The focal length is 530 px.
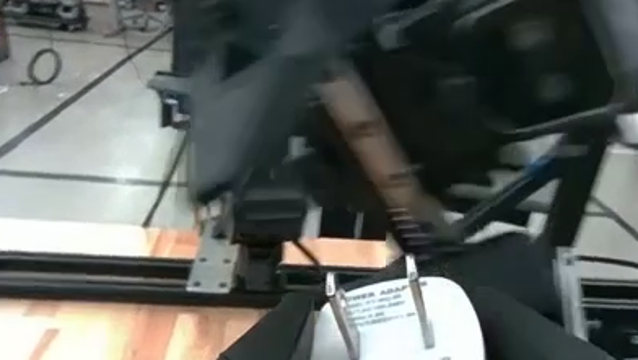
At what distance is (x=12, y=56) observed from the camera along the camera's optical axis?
4.884m

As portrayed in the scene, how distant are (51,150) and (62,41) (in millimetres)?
2768

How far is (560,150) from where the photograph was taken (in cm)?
57.4

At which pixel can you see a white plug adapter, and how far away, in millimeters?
(399, 352), 86 millimeters

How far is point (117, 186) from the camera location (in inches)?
111.55

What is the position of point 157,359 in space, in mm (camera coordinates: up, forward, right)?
(-184, 536, -165)

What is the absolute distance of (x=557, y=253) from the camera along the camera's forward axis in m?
0.624

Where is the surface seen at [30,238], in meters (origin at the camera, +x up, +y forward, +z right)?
(-0.078, 0.708, -0.378)

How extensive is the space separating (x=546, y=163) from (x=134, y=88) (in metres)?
4.375

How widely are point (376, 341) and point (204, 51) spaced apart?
8.7 centimetres

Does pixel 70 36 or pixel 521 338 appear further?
pixel 70 36

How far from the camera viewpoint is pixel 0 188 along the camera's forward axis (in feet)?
8.902

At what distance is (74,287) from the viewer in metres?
0.611

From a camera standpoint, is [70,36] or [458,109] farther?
[70,36]

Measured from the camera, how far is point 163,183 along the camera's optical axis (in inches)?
115.43

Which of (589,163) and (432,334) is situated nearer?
(432,334)

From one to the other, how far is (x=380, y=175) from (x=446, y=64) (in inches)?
1.58

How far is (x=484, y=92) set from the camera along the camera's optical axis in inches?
6.51
